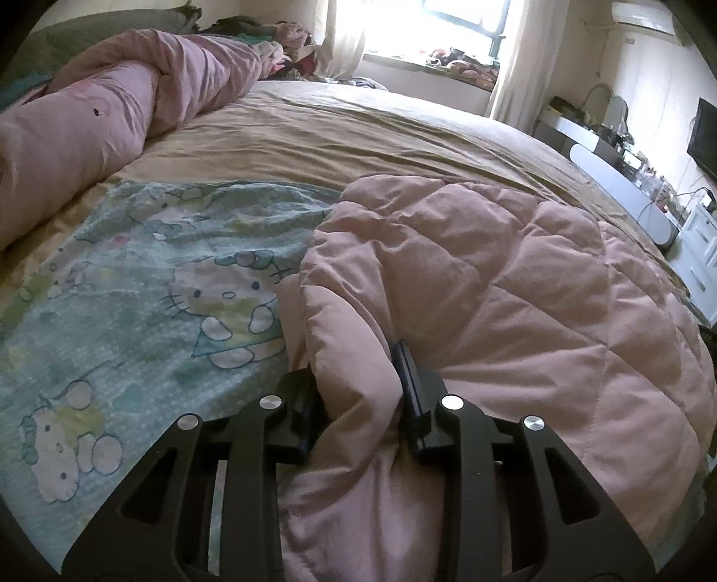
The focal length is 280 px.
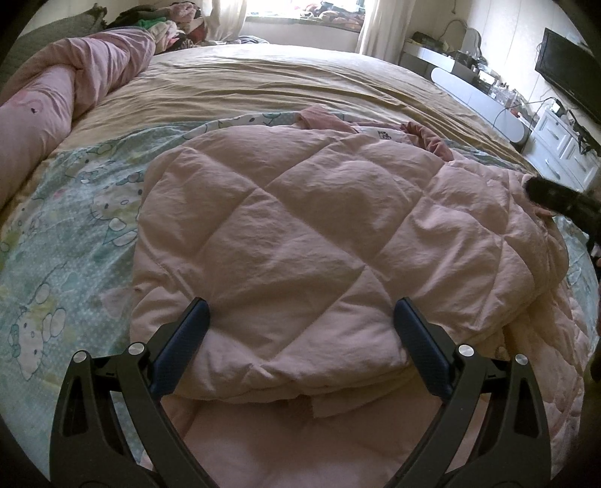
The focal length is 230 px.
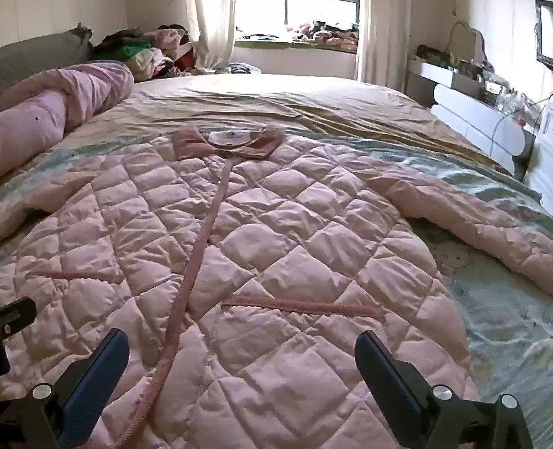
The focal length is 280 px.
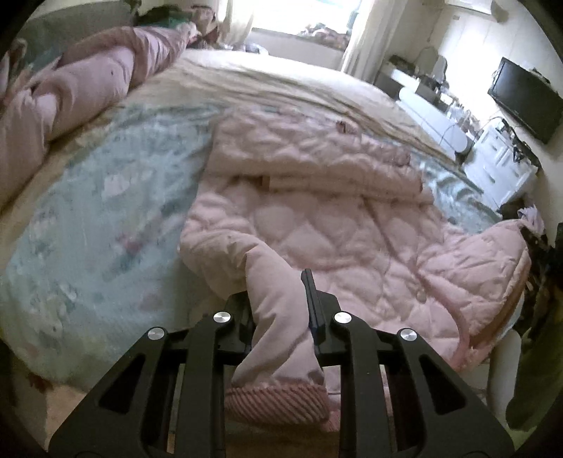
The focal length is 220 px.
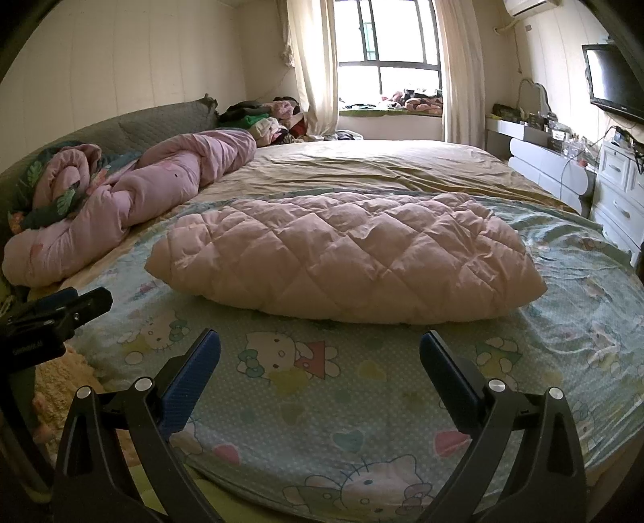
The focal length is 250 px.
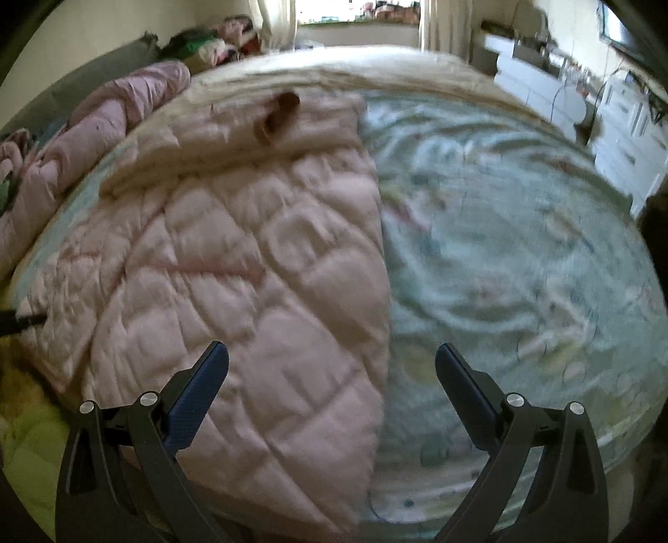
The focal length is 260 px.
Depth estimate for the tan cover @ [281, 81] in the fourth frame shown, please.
approximately 32.2 inches
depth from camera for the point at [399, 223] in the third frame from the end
approximately 13.9 inches
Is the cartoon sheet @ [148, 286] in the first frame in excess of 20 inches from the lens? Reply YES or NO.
NO
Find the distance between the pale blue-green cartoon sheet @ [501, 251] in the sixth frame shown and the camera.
approximately 8.8 inches
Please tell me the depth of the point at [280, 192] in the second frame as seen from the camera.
approximately 5.0 inches
